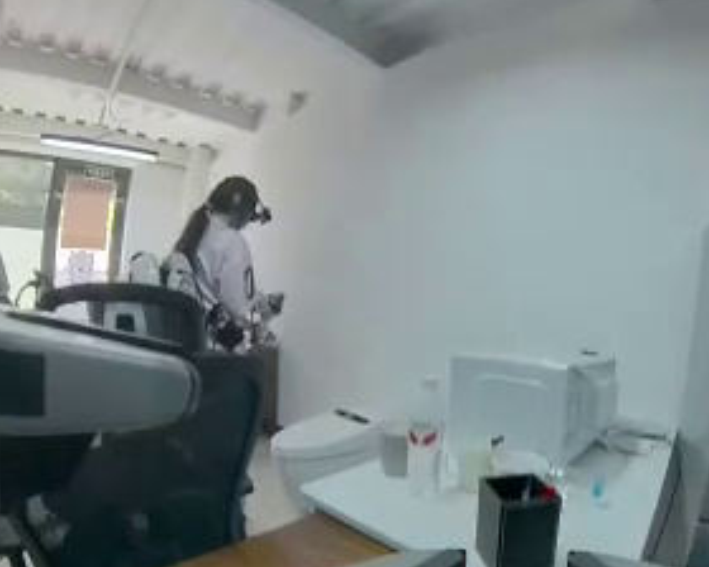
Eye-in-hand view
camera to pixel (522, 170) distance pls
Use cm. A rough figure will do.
~162 centimetres.
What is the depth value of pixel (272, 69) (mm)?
~3147 millimetres.
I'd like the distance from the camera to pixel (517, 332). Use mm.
~1521 millimetres.
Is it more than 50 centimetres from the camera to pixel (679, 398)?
Yes.
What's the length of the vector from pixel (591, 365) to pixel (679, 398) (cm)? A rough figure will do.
~64 centimetres.
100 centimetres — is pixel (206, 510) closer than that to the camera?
Yes.
